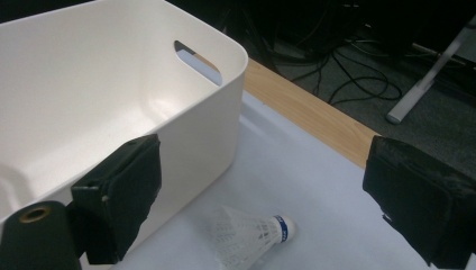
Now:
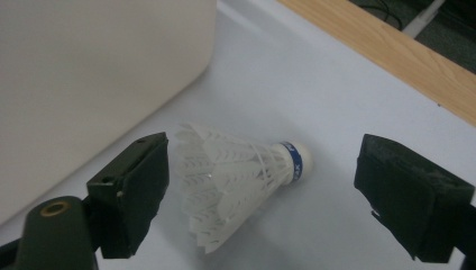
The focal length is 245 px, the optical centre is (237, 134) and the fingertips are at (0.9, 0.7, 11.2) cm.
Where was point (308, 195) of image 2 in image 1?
[294, 250]
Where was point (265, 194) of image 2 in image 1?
[264, 249]
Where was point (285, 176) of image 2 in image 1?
[277, 237]
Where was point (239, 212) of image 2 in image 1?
[249, 259]
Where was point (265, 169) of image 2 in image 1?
[264, 234]
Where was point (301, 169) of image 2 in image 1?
[287, 233]
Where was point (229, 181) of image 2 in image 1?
[243, 240]
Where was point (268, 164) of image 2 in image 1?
[266, 231]
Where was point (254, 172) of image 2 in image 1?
[257, 235]
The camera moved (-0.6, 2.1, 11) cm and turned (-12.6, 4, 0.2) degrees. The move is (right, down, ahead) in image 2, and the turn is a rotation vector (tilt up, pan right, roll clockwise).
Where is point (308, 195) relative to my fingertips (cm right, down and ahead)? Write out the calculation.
In image 1: (294, 250)
Lens distortion: small
Corrected for the turn = (294, 250) rotated by (12.6, -4, -0.2) degrees = (273, 188)
Shift in x = 273 - 308 = -35 px
Pixels from centre = 273 - 237 = 36 px
Depth = (focal length × move right - pixels from centre × move ahead) / shift = (245 × (-0.6) - 36 × 11) / (-35) = (-147 - 396) / (-35) = -543 / (-35) = 15.5 cm
Right of the camera = (x - centre x) × depth / focal length = (308 - 237) × 15.5 / 245 = 4.5 cm
Down from the camera = (y - centre y) × depth / focal length = (195 - 134) × 15.5 / 245 = 3.9 cm
Offset = (right, down, depth) - fingertips = (4.5, 3.9, 15.5) - (0.9, 0.7, 11.2) = (3.6, 3.2, 4.3) cm
If I closed now, would that point be between the fingertips? no
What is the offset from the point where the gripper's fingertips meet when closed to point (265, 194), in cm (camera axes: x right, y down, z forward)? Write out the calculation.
In image 1: (264, 249)
Lens distortion: small
Corrected for the turn = (264, 249) rotated by (12.6, -4, -0.2) degrees = (246, 188)
Shift in x = 246 - 265 = -19 px
Pixels from centre = 246 - 237 = 9 px
Depth = (focal length × move right - pixels from centre × move ahead) / shift = (245 × (-0.6) - 9 × 11) / (-19) = (-147 - 99) / (-19) = -246 / (-19) = 12.9 cm
Right of the camera = (x - centre x) × depth / focal length = (265 - 237) × 12.9 / 245 = 1.5 cm
Down from the camera = (y - centre y) × depth / focal length = (194 - 134) × 12.9 / 245 = 3.2 cm
Offset = (right, down, depth) - fingertips = (1.5, 3.2, 12.9) - (0.9, 0.7, 11.2) = (0.6, 2.5, 1.7) cm
If I closed now, would that point be between the fingertips? no
